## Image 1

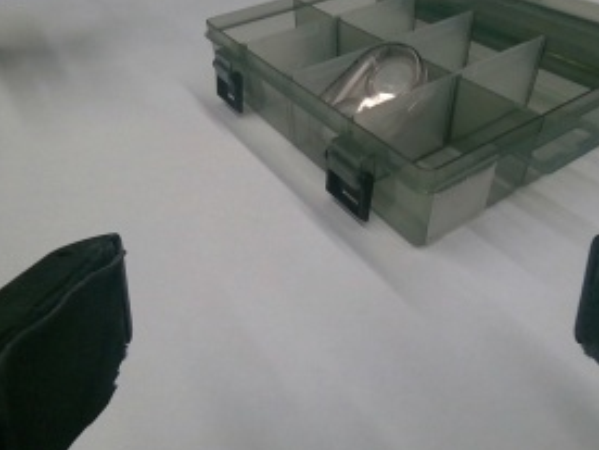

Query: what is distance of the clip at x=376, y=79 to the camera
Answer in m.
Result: ~0.226 metres
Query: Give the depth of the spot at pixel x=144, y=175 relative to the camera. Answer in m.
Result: ~0.248 metres
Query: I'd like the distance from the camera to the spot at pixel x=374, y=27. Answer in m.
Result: ~0.297 metres
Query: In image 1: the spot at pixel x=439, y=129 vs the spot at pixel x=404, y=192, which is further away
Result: the spot at pixel x=439, y=129
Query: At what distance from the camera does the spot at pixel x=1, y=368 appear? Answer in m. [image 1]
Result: ~0.056 metres
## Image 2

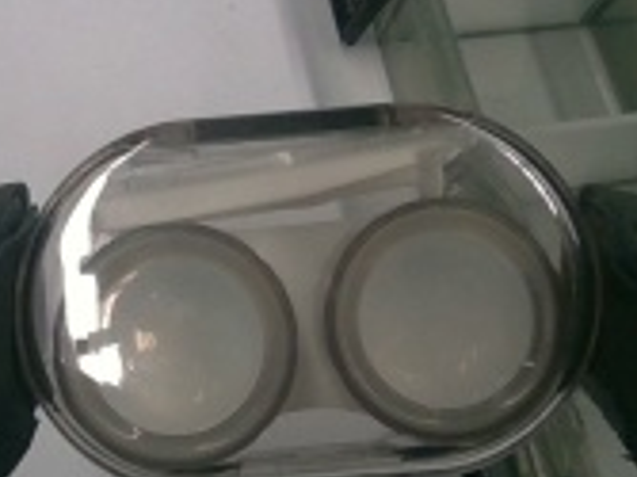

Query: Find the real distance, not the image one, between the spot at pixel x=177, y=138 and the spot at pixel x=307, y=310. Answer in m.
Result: ~0.022 metres
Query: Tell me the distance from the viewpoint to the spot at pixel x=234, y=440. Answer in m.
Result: ~0.076 metres
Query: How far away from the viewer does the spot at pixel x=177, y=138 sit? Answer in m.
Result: ~0.083 metres
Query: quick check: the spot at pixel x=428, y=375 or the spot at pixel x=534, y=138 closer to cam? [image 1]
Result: the spot at pixel x=428, y=375
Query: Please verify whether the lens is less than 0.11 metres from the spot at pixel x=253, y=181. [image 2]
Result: yep
